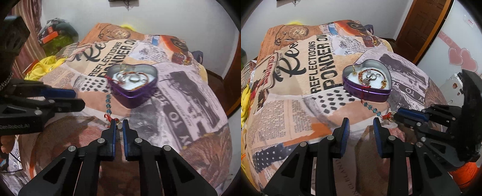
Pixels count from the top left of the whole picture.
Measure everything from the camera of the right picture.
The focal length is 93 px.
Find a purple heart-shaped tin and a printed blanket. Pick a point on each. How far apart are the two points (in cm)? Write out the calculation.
Purple heart-shaped tin: at (369, 93), depth ≈ 16.4 cm
Printed blanket: at (301, 90), depth ≈ 16.4 cm
Gap in the image plane ≈ 13.9 cm
Depth gap = 16.4 - 16.4 = 0.0 cm
Total distance = sqrt(gap in the image plane^2 + depth gap^2) = sqrt(13.9^2 + 0.0^2) = 13.9 cm
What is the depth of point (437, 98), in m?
0.23
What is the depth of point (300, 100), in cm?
14.4
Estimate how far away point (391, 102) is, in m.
0.18
